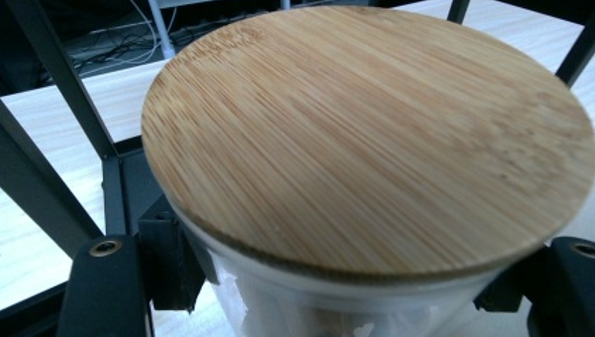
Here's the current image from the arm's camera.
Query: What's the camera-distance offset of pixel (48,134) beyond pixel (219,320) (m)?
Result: 0.106
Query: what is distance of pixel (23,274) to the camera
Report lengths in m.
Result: 0.163
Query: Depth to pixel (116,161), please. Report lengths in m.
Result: 0.195
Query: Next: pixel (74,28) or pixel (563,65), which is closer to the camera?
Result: pixel (563,65)
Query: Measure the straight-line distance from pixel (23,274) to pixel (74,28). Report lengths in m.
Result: 2.046
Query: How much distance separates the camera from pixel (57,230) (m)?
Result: 0.100
